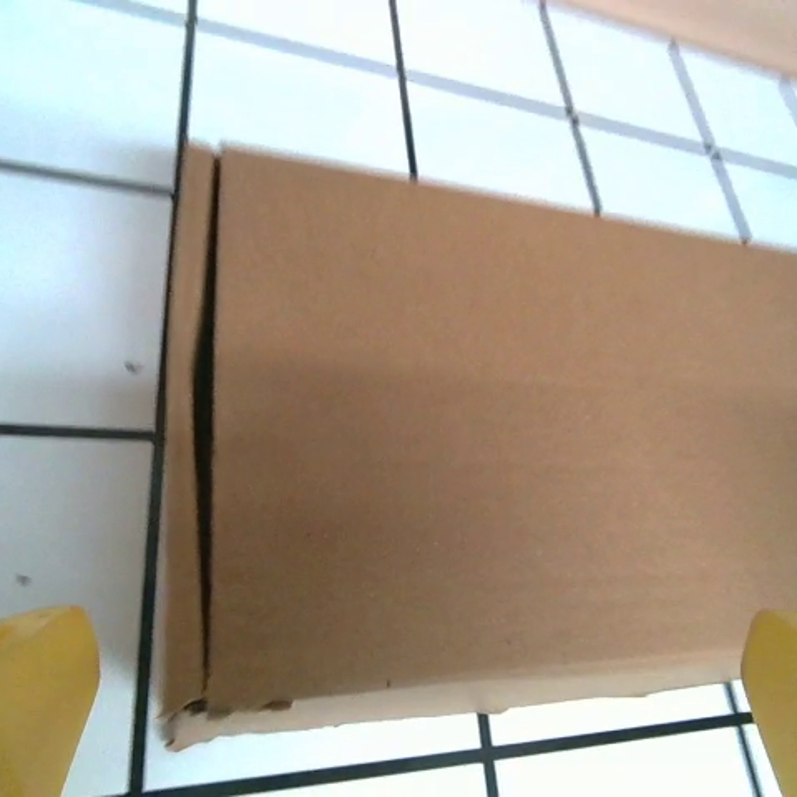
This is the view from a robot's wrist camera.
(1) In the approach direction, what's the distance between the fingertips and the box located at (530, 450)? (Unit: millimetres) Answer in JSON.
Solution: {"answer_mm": 97}
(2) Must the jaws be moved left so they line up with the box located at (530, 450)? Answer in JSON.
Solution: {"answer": false}
